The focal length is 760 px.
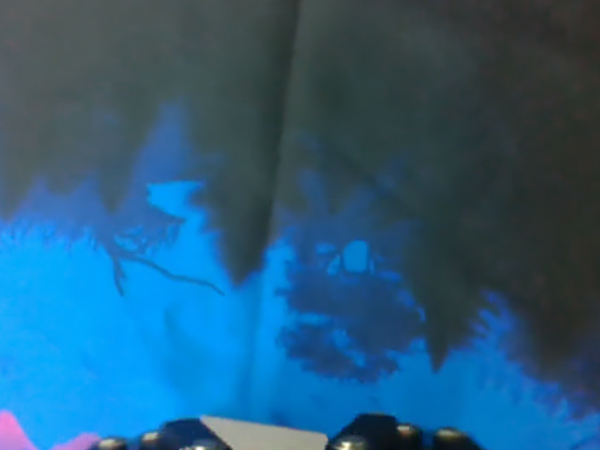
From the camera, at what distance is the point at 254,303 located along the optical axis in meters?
0.349

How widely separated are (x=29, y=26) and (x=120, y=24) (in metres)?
0.041

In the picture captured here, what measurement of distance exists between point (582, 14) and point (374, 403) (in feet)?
0.655

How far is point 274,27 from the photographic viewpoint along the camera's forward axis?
1.124 ft

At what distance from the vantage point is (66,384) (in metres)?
0.349

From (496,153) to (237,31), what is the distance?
0.129 meters

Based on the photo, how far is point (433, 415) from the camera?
13.92 inches

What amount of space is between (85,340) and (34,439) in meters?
0.051

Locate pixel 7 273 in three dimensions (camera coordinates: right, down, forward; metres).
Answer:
(-0.132, 0.022, 0.346)

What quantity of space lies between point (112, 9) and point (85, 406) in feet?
0.592

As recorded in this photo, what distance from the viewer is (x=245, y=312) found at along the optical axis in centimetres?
34.9

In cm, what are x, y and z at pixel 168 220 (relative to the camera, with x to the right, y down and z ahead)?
(-6.0, -0.2, 34.6)

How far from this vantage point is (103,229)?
13.61 inches

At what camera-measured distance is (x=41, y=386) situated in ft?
1.145

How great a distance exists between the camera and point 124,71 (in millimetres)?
342

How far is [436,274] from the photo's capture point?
35.0 cm

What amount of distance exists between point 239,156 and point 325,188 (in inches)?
1.65

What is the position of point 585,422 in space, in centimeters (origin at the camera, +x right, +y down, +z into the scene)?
(13.1, 9.0, 35.5)
